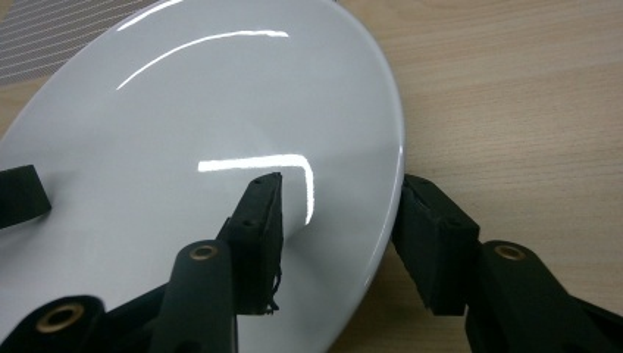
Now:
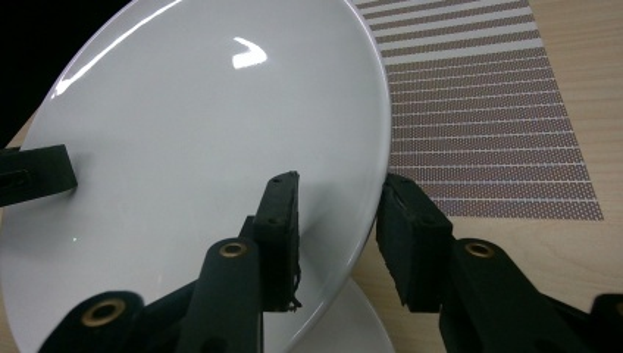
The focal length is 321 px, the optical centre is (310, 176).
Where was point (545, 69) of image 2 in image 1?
out of view
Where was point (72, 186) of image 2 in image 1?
moved
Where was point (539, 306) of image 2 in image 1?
on the gripper
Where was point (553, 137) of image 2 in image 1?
out of view
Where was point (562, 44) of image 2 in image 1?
out of view
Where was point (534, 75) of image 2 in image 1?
out of view
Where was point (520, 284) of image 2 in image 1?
on the gripper
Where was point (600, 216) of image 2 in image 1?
out of view
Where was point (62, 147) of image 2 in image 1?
moved
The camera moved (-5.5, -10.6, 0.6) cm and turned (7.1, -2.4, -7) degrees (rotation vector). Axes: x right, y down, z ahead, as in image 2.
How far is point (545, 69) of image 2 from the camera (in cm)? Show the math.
Match in image 1: out of view, so can't triangulate
Depth ≈ 24.1 cm
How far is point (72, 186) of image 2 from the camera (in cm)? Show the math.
Match in image 1: it moved, so can't triangulate
Depth ≈ 16.1 cm
